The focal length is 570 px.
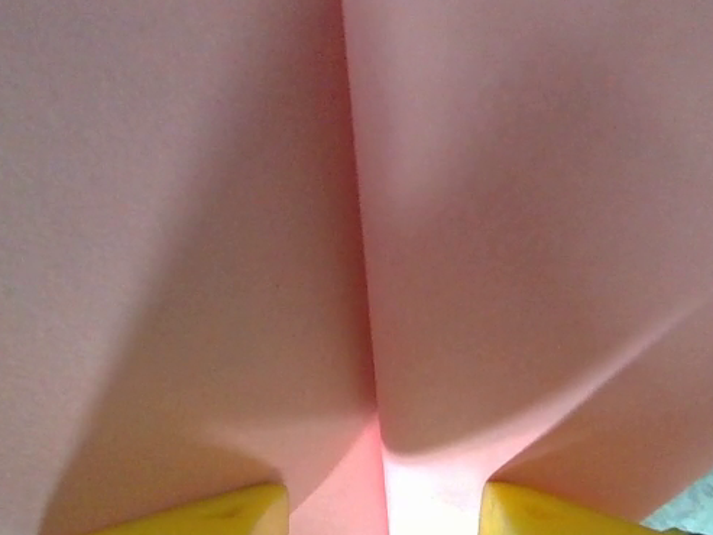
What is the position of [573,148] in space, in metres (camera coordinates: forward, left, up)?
(0.088, -0.034, 0.018)

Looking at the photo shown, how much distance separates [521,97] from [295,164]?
0.114 feet

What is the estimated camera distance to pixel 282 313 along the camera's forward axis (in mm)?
76

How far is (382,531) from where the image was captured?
0.109 m

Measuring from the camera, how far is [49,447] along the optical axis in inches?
2.48

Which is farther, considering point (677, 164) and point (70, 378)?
point (677, 164)

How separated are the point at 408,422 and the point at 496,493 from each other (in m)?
0.019

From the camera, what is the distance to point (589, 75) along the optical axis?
0.085m

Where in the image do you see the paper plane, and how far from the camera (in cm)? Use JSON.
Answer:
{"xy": [544, 195], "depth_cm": 8.8}

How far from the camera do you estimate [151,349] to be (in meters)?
0.066

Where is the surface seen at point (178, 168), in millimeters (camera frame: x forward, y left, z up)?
(60, 18, 10)

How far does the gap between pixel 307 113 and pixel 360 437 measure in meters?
0.054

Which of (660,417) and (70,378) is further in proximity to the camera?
(660,417)

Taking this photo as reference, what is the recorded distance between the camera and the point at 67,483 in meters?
0.066

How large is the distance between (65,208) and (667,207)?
0.307ft

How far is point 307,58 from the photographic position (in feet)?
0.215

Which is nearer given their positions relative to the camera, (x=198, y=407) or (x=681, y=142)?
(x=198, y=407)

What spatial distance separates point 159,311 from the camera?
6.5 centimetres
